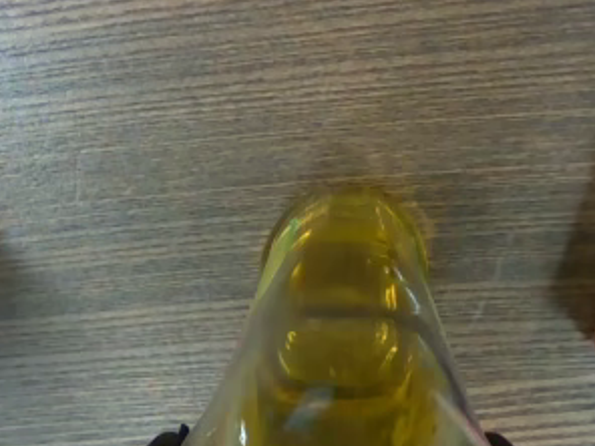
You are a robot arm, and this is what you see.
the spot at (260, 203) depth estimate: 18.5 cm
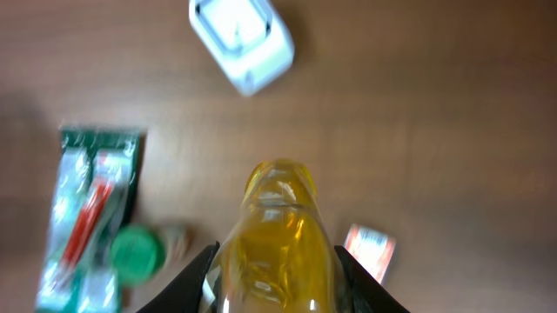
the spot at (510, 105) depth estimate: 35.9 cm
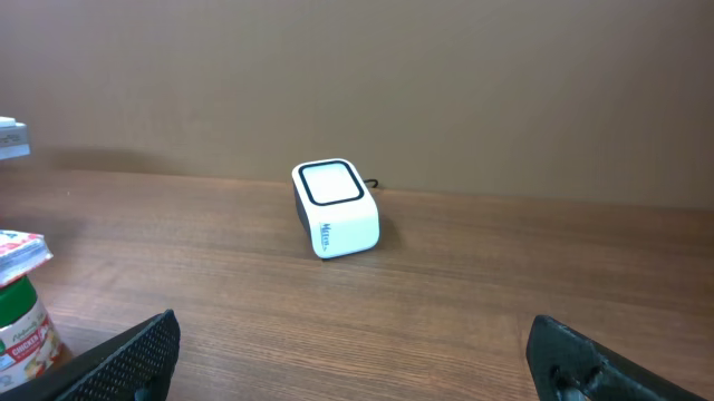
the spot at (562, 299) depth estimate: 37.6 cm
